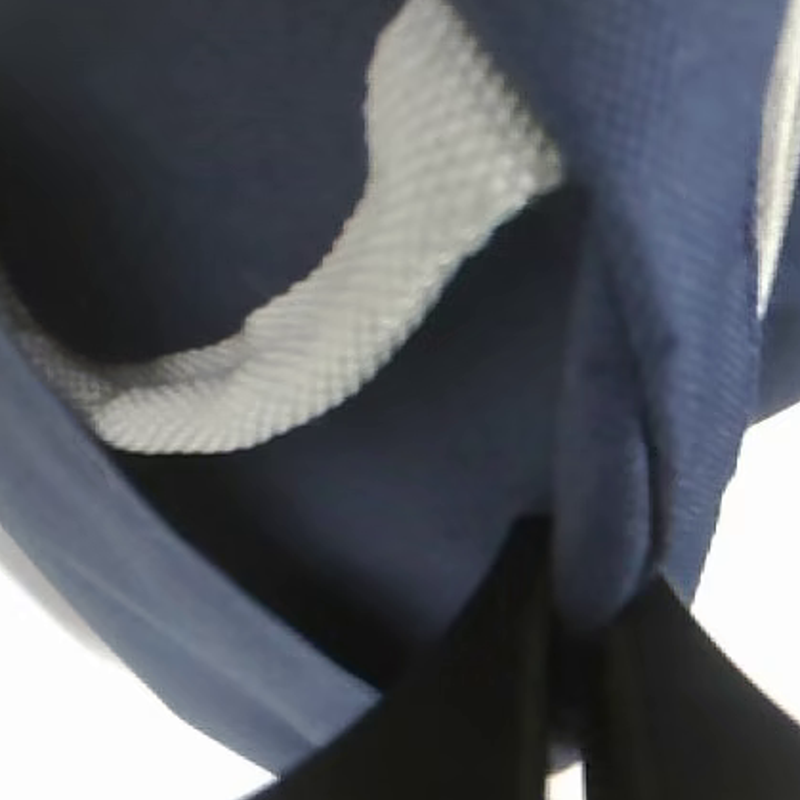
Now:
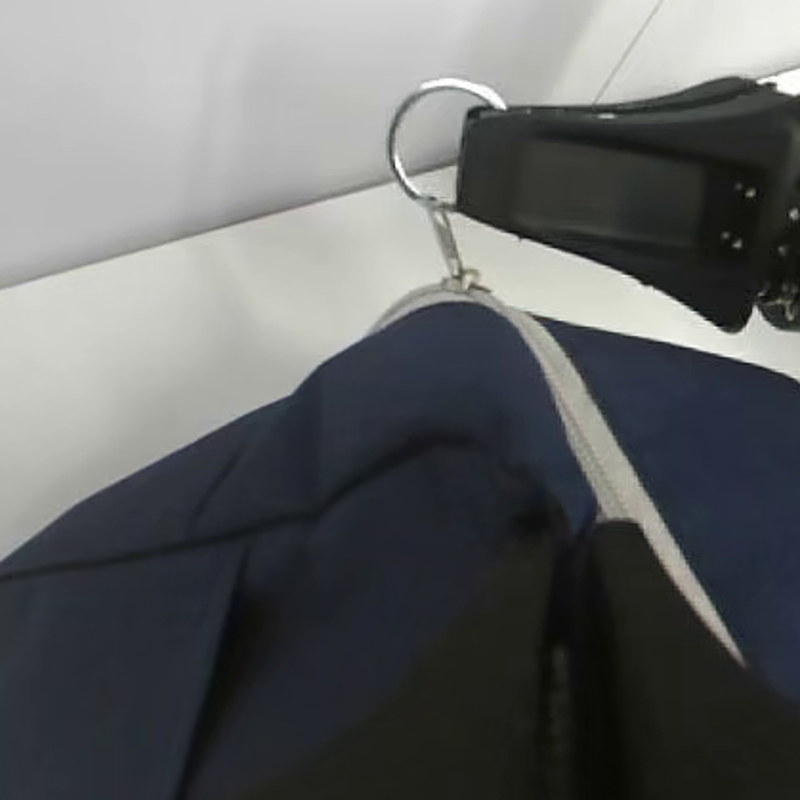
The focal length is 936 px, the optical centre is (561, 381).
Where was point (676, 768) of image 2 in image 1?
on the gripper
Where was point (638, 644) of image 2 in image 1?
on the gripper
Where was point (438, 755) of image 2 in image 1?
on the gripper
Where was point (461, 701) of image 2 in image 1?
on the gripper
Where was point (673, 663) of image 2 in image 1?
on the gripper
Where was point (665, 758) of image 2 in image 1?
on the gripper
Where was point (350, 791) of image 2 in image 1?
on the gripper
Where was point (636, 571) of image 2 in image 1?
on the gripper
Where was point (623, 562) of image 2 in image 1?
on the gripper
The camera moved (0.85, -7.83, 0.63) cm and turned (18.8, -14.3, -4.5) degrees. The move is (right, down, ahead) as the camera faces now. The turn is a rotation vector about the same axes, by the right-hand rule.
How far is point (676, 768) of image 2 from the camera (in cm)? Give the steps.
In image 1: it moves with the camera, so can't triangulate
Depth by eye ≈ 6.6 cm
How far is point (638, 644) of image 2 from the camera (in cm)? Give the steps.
In image 1: it moves with the camera, so can't triangulate
Depth by eye ≈ 8.7 cm
